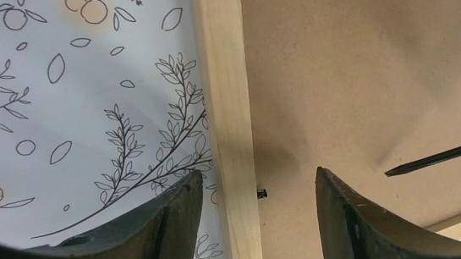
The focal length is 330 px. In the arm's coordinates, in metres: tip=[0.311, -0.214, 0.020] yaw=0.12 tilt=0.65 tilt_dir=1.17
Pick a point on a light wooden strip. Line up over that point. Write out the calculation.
Light wooden strip: pixel (223, 101)
Spot straight below the gripper: (257, 178)
Error right in the image ≈ -0.015 m
Error up in the image ≈ 0.037 m
Image right, in the arm's axes = (cos(yaw), sin(yaw)) = (cos(0.12), sin(0.12)) = (0.993, 0.120)
Image up, in the arm's axes = (-sin(yaw), cos(yaw)) = (-0.120, 0.993)
Move = error right × image right + error up × image up = -0.015 × (0.993, 0.120) + 0.037 × (-0.120, 0.993) = (-0.019, 0.035) m
Goal = tip + move = (0.311, -0.214) + (-0.019, 0.035) = (0.292, -0.179) m
Length of the move = √((-0.019)² + 0.035²) = 0.040 m
Lined up already (within 0.02 m)? 0.040 ≥ 0.02, so no
